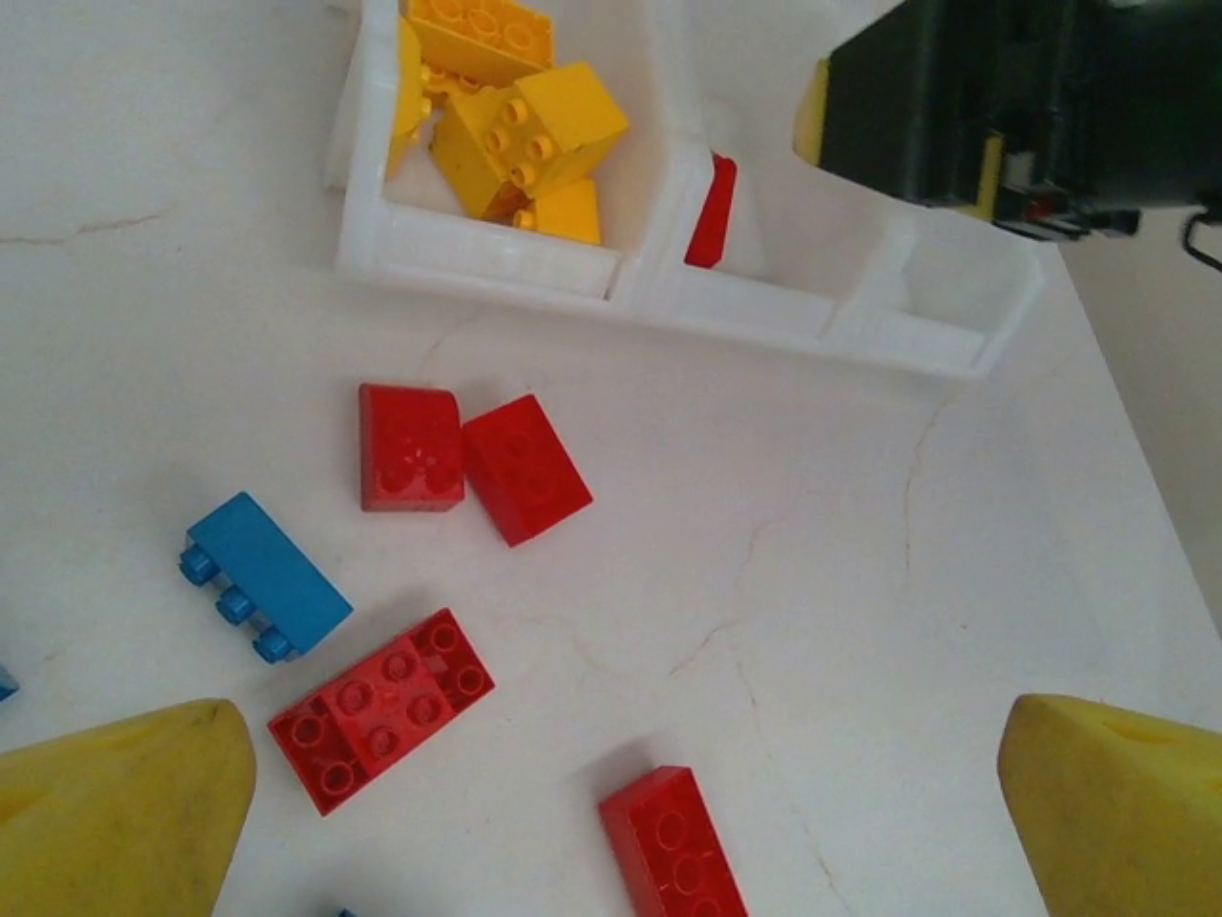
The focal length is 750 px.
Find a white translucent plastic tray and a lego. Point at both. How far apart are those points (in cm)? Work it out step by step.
White translucent plastic tray: pixel (837, 268), depth ≈ 36.5 cm
Lego: pixel (273, 591), depth ≈ 21.3 cm
Offset across the image ≈ 24.4 cm
Depth offset = 36.5 - 21.3 = 15.2 cm
Total distance = √(offset across the image² + depth offset²) = √(24.4² + 15.2²) = 28.7 cm
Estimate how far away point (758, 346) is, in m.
0.391
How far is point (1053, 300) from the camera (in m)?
0.574
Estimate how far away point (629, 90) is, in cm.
30.4
